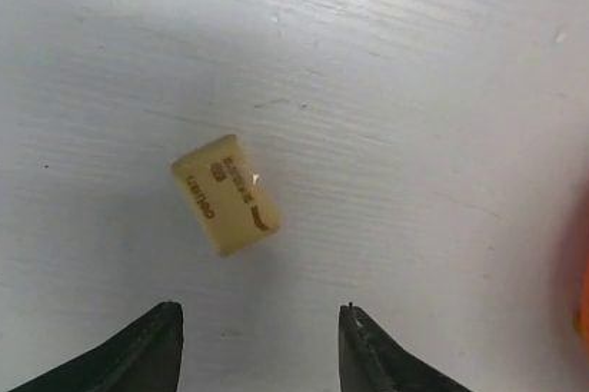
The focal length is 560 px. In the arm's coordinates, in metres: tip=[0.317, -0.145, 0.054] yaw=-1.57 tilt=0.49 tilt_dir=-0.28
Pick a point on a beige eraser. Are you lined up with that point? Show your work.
Beige eraser: pixel (236, 212)
Going straight down, the gripper lands at: (243, 248)
Offset right in the image ≈ -0.003 m
Offset up in the image ≈ 0.017 m
Image right, in the arm's axes = (cos(yaw), sin(yaw)) = (cos(-1.57), sin(-1.57)) = (0.001, -1.000)
Image up, in the arm's axes = (-sin(yaw), cos(yaw)) = (1.000, 0.001)
Move = offset right × image right + offset up × image up = -0.003 × (0.001, -1.000) + 0.017 × (1.000, 0.001) = (0.017, 0.003) m
Goal = tip + move = (0.317, -0.145) + (0.017, 0.003) = (0.334, -0.142) m
Length of the move = √(0.017² + 0.003²) = 0.017 m
Lined up (within 0.02 m)? 0.017 < 0.02, so yes
